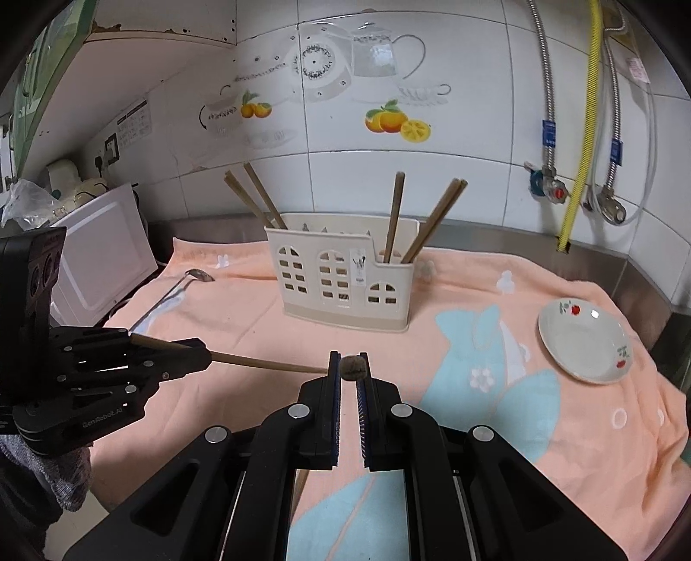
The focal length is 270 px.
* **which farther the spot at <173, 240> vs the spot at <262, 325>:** the spot at <173, 240>
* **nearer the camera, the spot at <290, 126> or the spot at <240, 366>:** the spot at <240, 366>
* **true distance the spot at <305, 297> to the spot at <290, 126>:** 11.3 inches
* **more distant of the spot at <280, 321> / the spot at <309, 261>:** the spot at <280, 321>
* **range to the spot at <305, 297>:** 14.7 inches
